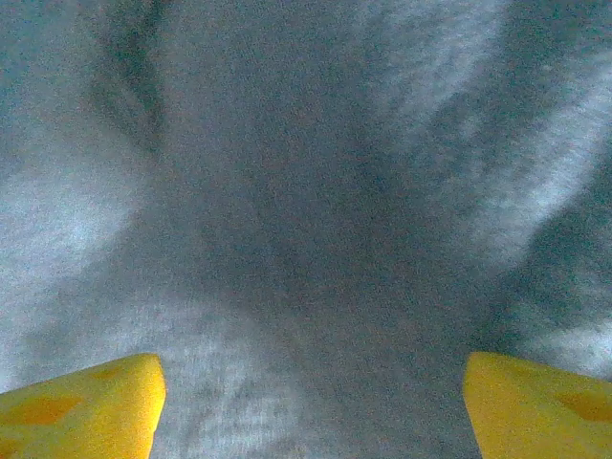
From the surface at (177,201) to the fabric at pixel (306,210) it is 3.9 cm.
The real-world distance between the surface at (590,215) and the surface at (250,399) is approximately 10.9 cm.
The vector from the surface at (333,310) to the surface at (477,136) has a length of 5.9 cm.
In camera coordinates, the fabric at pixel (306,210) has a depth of 10.1 cm.
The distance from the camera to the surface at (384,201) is 9.6 cm.
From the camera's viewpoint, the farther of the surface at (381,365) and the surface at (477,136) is the surface at (381,365).
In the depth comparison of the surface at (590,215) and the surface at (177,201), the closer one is the surface at (590,215).
